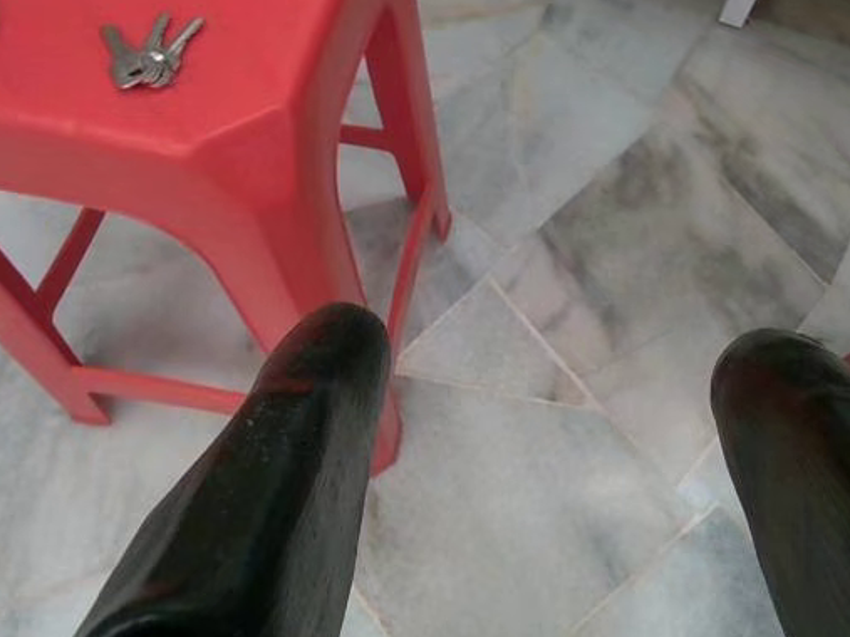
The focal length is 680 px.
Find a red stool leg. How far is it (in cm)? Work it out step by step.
Location: (4, 304)
Edges: (2, 346), (47, 309)
Size in pixels = √((47 − 2)² + (346 − 309)²) = 58 px
True size ≈ 4.7 cm
Distance = focal length × true size ÷ size in pixels = 680 × 4.7 ÷ 58 = 55.1 cm
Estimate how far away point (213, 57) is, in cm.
32.0
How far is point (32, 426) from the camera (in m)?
0.674
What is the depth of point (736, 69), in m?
0.948
